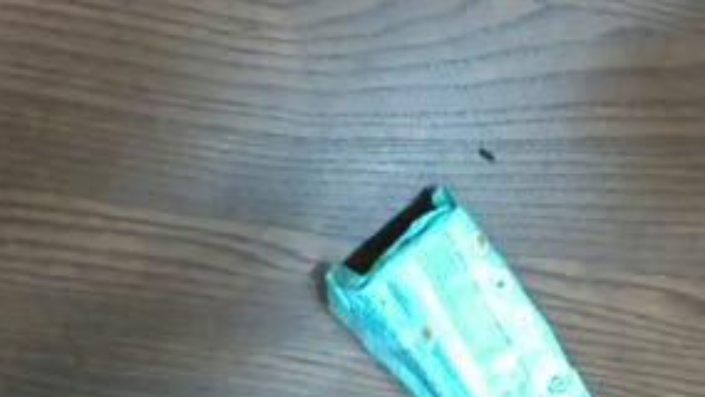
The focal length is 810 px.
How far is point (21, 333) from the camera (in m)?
0.333
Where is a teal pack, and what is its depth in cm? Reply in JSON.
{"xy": [440, 313], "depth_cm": 33.8}
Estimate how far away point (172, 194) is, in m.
0.346
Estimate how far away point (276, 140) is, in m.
0.354
